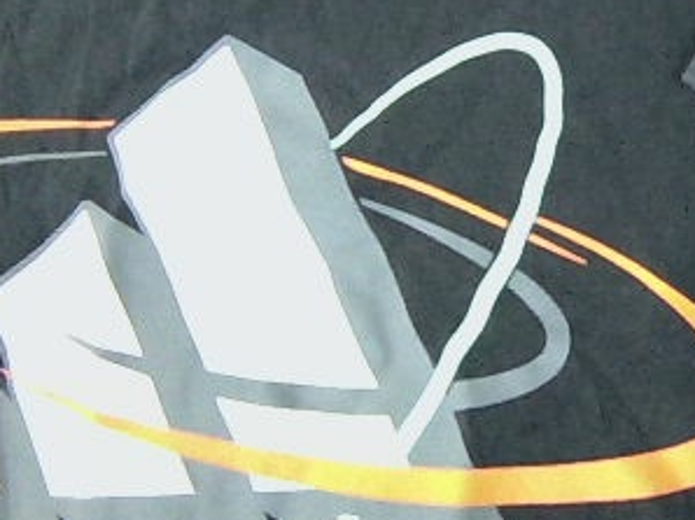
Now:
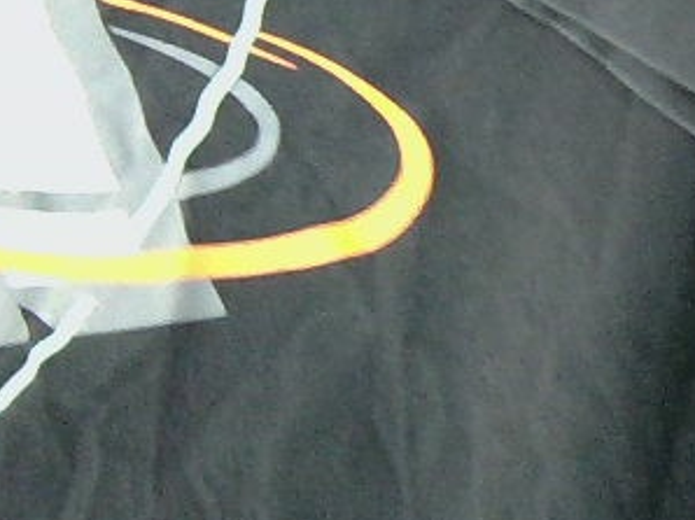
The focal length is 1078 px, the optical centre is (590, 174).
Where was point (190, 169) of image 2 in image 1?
[464, 374]
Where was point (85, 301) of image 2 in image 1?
[346, 518]
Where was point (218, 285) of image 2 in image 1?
[505, 513]
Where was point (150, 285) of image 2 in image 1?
[424, 506]
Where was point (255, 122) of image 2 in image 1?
[540, 325]
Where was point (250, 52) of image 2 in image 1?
[529, 240]
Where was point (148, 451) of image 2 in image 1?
out of view
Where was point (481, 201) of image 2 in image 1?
out of view
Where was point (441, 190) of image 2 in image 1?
out of view
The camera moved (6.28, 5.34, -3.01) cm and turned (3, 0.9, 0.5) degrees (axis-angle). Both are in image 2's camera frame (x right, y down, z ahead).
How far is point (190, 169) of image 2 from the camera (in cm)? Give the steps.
Match in image 1: (464, 374)
Lens distortion: small
Without the rotation = (464, 374) rotated by (-3, -0.9, -0.5) degrees = (447, 435)
Disparity in y = 435 − 169 = 266 px
Pixels from centre = 435 − 174 = 261 px
Depth = (focal length × move down − pixels from centre × move ahead) ÷ disparity = (1078 × 5.34 − 261 × (-3.01)) ÷ 266 = (5756.52 − (-785.61)) ÷ 266 = 6542.13 ÷ 266 = 24.6 cm
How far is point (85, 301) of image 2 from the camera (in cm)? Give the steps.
Match in image 1: (346, 518)
Lens distortion: small
Without the rotation = (346, 518) rotated by (-3, -0.9, -0.5) degrees = (327, 585)
Disparity in y = 585 − 301 = 284 px
Pixels from centre = 585 − 174 = 411 px
Depth = (focal length × move down − pixels from centre × move ahead) ÷ disparity = (1078 × 5.34 − 411 × (-3.01)) ÷ 284 = (5756.52 − (-1237.11)) ÷ 284 = 6993.63 ÷ 284 = 24.6 cm
